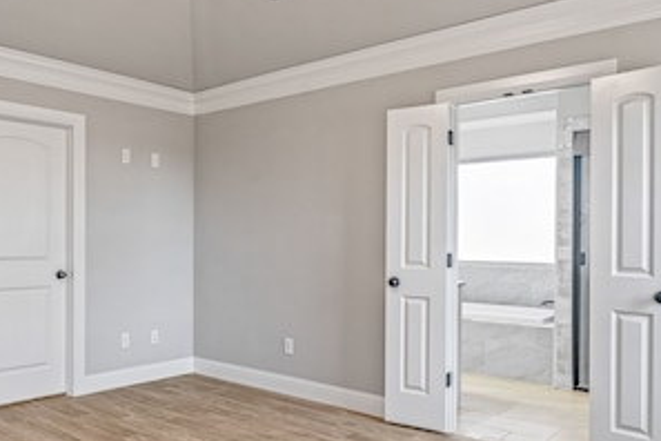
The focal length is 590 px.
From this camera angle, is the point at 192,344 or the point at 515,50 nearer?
the point at 515,50

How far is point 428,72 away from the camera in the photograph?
14.1 ft

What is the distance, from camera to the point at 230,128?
5.30 metres

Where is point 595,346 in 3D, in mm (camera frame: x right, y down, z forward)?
(1410, 719, 3613)

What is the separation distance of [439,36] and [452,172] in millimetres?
889

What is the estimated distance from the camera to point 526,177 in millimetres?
7499

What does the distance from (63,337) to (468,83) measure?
3.52 metres

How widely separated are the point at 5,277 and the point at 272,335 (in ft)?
7.25

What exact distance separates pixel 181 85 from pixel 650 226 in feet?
12.2

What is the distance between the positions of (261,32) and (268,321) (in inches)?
91.1

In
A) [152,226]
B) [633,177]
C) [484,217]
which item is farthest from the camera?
[484,217]

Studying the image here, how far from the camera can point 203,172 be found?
547cm

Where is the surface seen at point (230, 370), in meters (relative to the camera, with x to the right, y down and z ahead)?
(-0.93, 1.36, 5.13)

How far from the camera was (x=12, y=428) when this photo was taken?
3488 mm

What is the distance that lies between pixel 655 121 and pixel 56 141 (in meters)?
3.93

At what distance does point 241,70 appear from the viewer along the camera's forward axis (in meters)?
4.98

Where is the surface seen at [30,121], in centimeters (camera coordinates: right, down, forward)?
(-234, -78, 422)

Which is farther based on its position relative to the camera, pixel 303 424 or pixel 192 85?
pixel 192 85

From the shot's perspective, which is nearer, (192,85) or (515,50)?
(515,50)

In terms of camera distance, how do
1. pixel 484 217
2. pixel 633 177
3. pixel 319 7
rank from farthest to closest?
1. pixel 484 217
2. pixel 319 7
3. pixel 633 177

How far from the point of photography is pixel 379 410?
14.2 feet

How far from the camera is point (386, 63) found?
4.43 metres

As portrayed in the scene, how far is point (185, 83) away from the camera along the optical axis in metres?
5.28
